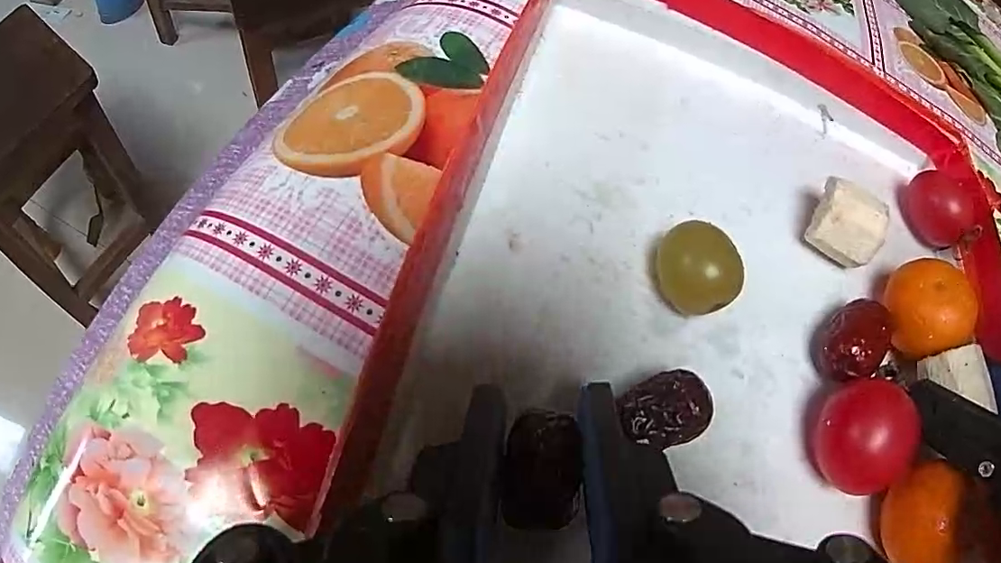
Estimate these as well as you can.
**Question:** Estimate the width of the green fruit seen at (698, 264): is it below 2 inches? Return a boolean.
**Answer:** true

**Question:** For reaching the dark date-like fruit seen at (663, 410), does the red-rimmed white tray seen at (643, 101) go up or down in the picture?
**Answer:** down

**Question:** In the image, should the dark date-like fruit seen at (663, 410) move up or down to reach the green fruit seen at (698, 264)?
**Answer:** up

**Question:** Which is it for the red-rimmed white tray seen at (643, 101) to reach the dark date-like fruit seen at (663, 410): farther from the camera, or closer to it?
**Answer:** closer

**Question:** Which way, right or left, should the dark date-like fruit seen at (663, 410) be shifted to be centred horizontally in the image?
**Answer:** left

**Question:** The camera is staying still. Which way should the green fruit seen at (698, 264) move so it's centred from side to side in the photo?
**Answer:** left

